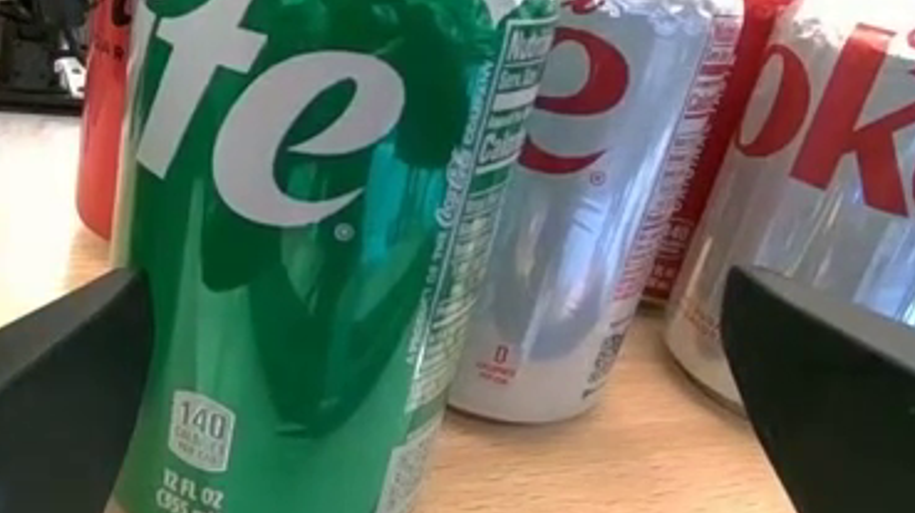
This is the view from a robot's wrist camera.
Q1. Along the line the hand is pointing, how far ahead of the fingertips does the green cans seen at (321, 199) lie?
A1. 0.3 inches

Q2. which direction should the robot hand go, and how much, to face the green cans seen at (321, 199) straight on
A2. Left by 0.6 inches and up by 0.5 inches

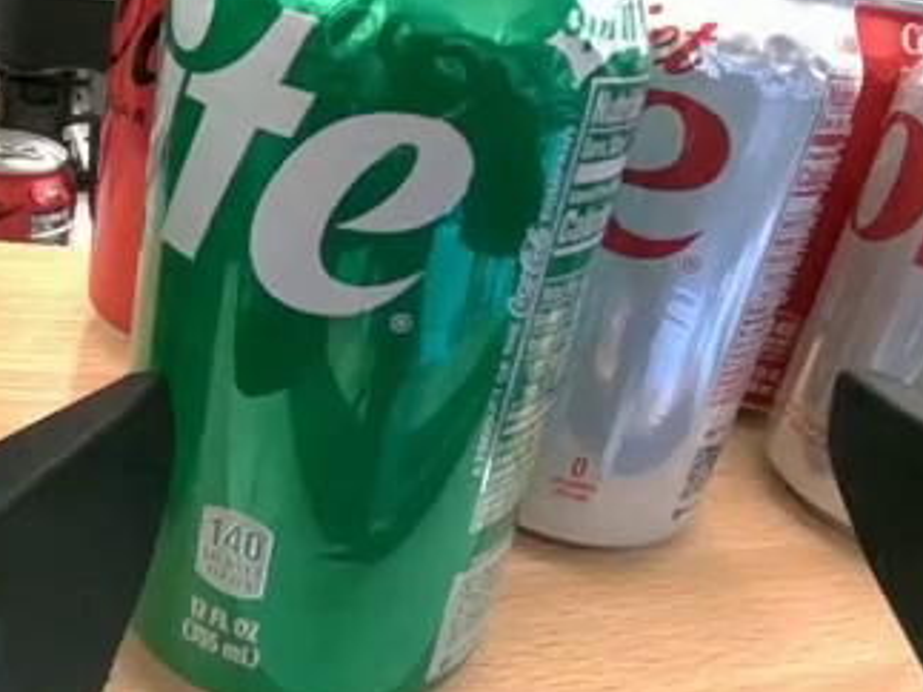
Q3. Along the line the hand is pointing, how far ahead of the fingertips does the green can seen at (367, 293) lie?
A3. 0.3 inches

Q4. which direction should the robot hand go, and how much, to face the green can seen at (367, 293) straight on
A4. Left by 0.6 inches and up by 0.5 inches

